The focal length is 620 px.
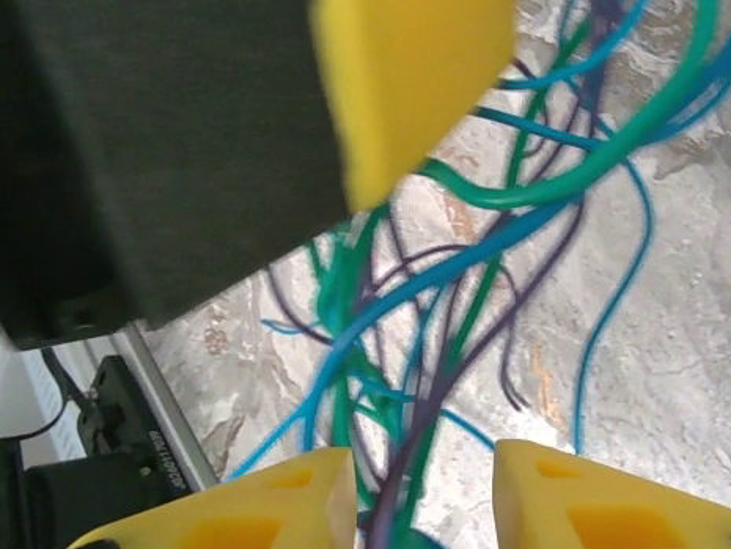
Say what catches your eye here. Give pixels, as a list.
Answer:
- purple strand (422, 417)

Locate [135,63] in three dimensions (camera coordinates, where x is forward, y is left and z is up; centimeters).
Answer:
(6.8, 2.5, 2.3)

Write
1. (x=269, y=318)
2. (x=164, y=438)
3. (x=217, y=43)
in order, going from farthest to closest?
(x=164, y=438) → (x=269, y=318) → (x=217, y=43)

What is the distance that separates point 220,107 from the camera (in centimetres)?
7.2

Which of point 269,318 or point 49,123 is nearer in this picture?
point 49,123

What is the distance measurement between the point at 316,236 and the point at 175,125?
23 mm

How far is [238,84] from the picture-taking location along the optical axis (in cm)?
7.1

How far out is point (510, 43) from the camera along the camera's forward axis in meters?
0.092

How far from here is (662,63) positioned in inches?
7.28

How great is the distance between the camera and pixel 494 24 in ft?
0.288

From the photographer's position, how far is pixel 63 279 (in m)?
0.088

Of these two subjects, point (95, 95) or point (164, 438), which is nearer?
point (95, 95)

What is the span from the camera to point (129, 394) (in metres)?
0.402

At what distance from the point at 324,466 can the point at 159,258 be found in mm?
35

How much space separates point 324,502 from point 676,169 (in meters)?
0.158

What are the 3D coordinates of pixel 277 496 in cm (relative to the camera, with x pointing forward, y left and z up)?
(7.7, 1.1, -2.7)

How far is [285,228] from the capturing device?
0.081 metres
